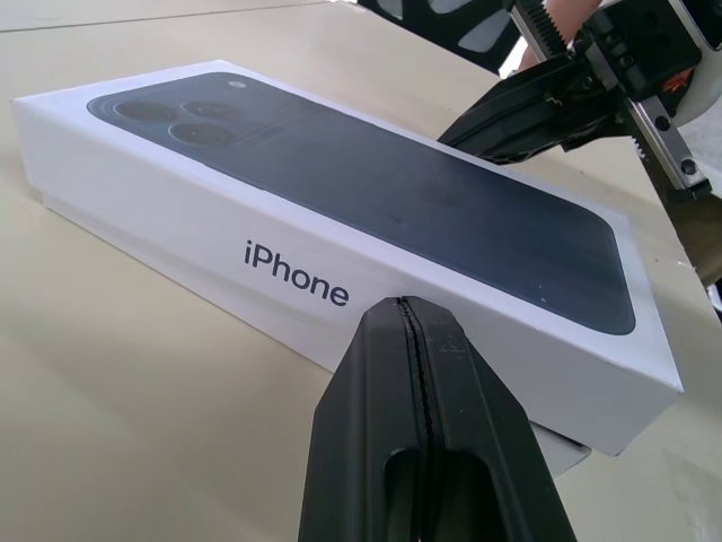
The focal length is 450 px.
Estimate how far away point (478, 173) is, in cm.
16.7
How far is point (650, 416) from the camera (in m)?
0.098
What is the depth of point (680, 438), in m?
0.163
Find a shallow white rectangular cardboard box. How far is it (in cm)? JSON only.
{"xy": [590, 384], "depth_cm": 9.8}
